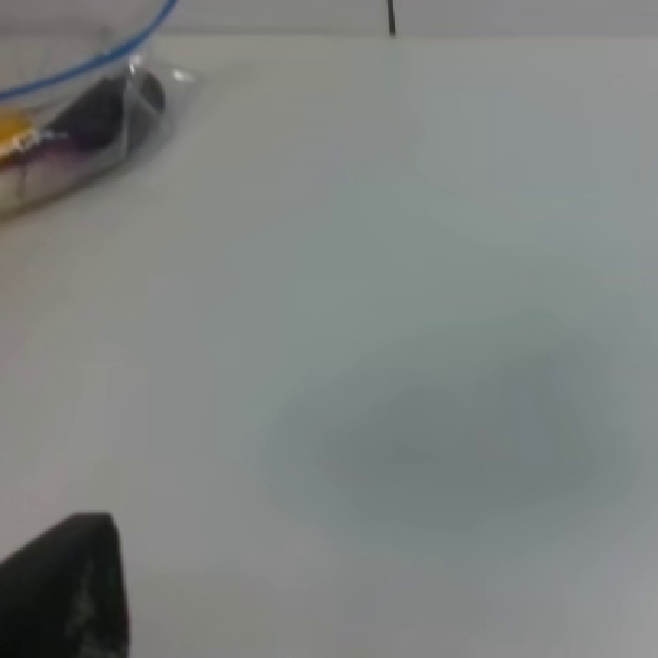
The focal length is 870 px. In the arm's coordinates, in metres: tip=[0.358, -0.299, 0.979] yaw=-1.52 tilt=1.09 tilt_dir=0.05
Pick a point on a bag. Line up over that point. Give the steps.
Bag: pixel (64, 107)
Spot straight below the gripper: below the image
Error right in the image: about -0.199 m
Error up in the image: about 0.359 m
Image right, in the arm's axes = (cos(yaw), sin(yaw)) = (cos(-1.52), sin(-1.52)) = (0.051, -0.999)
Image up, in the arm's axes = (-sin(yaw), cos(yaw)) = (0.999, 0.051)
Move = error right * image right + error up * image up = -0.199 * (0.051, -0.999) + 0.359 * (0.999, 0.051) = (0.348, 0.217) m
Goal = tip + move = (0.358, -0.299) + (0.348, 0.217) = (0.706, -0.082) m
Distance to move = sqrt(0.348^2 + 0.217^2) = 0.410 m
Lined up already (within 0.02 m)? 0.410 >= 0.02, so no
